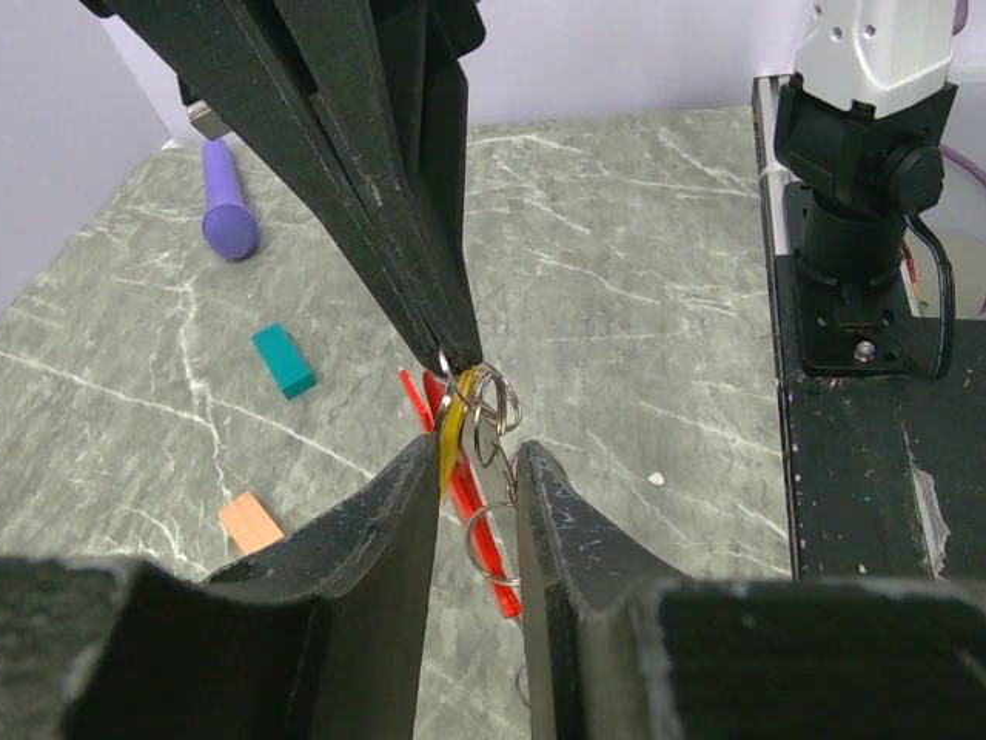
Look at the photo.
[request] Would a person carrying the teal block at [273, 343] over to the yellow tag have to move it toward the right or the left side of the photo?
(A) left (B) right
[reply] B
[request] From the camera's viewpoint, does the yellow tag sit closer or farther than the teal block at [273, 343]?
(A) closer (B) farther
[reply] A
